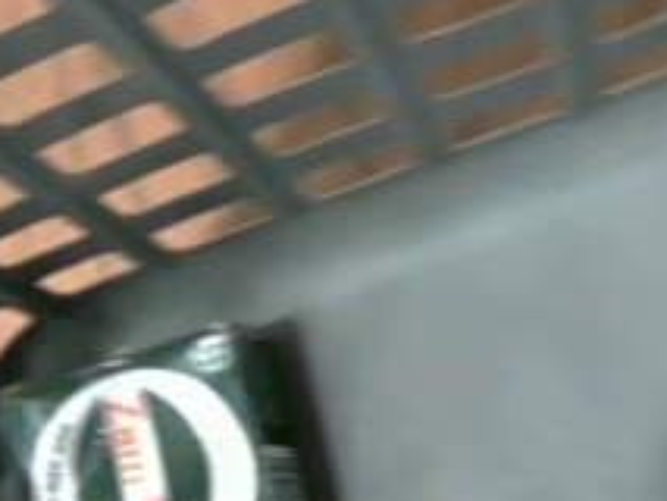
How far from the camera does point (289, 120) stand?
0.215 meters

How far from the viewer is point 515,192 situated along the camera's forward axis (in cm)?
24.8

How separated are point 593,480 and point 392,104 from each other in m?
0.096

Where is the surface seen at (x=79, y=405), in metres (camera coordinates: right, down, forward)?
(-0.059, 0.037, 0.245)

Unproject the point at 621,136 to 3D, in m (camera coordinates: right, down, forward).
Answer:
(0.069, -0.027, 0.243)

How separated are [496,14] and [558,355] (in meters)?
0.082

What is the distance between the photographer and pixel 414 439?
0.241 meters

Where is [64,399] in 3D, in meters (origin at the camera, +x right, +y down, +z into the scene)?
(-0.063, 0.036, 0.246)

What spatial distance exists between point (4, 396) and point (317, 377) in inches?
2.95

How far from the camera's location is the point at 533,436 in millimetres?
233

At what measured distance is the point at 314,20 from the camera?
188 millimetres

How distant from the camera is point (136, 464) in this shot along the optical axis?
0.237m

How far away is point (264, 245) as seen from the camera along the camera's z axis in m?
0.262

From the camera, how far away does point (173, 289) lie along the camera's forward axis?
0.265 meters

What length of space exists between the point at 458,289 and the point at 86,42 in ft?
0.354

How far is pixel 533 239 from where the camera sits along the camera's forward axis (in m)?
0.244

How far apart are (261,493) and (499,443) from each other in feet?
0.186
